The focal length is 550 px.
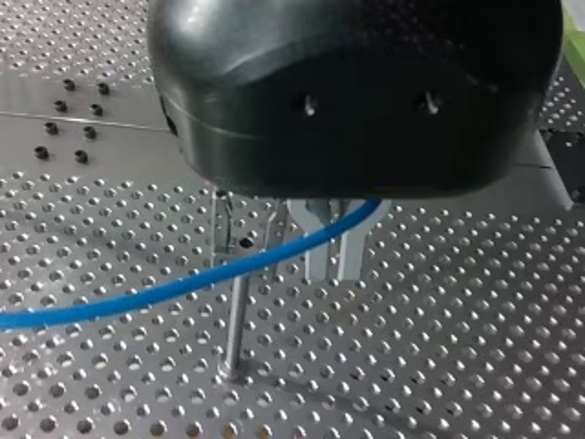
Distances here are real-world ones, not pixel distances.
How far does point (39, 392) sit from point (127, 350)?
0.053 meters

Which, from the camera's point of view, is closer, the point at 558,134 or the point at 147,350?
the point at 147,350

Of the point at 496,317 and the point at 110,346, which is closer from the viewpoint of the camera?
the point at 110,346

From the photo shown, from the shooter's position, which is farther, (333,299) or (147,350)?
(333,299)

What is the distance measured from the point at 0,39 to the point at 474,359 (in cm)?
50.8

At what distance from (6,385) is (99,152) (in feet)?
0.665

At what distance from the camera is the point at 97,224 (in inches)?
15.92

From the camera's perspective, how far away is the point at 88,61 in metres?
0.535

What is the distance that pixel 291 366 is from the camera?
1.156ft

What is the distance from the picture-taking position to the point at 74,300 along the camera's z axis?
1.178 feet

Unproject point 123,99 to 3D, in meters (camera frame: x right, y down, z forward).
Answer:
(-0.152, -0.107, 0.503)

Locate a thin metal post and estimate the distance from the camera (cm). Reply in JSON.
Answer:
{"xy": [234, 330], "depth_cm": 30.7}

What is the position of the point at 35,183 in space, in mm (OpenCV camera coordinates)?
(-194, -27, 422)

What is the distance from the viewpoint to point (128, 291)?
1.221 ft

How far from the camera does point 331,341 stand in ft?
1.202

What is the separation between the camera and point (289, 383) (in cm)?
34.2

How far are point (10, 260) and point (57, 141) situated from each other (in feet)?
0.398

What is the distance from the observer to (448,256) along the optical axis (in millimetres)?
431
